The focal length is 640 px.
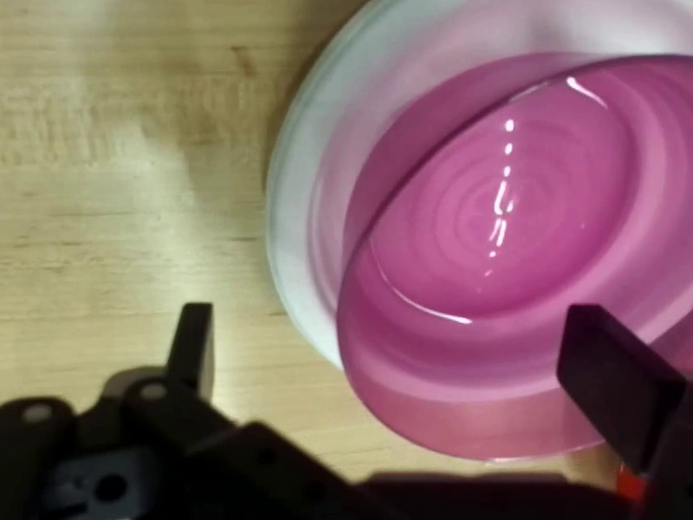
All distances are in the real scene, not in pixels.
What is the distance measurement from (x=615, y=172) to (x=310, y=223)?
9.3cm

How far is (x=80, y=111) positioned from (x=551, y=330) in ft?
0.536

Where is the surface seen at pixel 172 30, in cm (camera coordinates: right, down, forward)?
(-4.4, -5.9, 15.8)

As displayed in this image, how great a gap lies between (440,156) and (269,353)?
91 millimetres

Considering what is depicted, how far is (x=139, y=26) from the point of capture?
0.156 m

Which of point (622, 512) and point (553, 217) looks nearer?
point (622, 512)

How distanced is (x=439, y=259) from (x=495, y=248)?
0.018 meters

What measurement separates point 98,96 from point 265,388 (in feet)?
0.397

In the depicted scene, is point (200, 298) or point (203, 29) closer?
point (203, 29)

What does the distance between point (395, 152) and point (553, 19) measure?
0.053 m

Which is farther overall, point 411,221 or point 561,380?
point 411,221

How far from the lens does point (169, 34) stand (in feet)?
0.521

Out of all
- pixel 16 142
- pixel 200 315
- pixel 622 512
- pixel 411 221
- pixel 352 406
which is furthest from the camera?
pixel 352 406

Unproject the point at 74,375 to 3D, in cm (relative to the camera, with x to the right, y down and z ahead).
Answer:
(-9.5, 4.0, 21.2)

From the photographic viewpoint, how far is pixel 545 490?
97 millimetres

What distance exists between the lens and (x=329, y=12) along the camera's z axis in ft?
0.542

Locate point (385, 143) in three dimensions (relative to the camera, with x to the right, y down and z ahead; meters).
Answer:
(0.010, -0.032, 0.175)

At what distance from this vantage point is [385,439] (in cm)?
26.2

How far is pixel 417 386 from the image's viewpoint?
20.6 centimetres

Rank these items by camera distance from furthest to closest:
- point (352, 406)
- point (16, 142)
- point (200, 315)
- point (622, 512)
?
point (352, 406)
point (16, 142)
point (200, 315)
point (622, 512)

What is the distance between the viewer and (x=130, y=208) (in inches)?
7.18

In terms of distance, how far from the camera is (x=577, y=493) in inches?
3.79

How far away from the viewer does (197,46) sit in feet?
0.531
